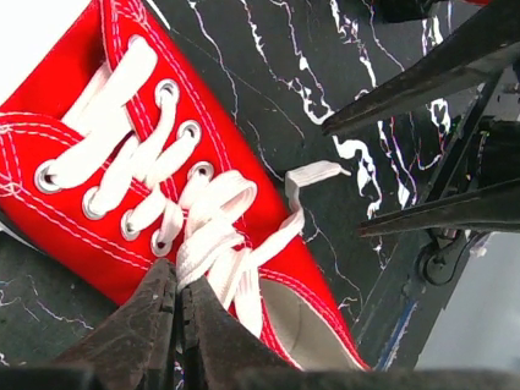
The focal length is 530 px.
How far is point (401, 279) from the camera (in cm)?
40.5
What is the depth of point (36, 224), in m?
0.148
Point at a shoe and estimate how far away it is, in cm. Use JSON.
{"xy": [37, 99], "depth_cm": 13.9}
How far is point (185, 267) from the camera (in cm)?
16.2
